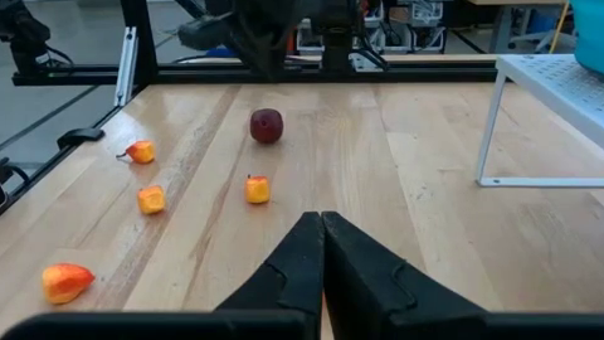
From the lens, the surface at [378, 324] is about 6.2 centimeters away.
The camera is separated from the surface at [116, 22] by 426.8 centimeters.
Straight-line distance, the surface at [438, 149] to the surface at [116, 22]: 463.8 centimeters.
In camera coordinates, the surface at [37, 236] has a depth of 37.6 centimeters.
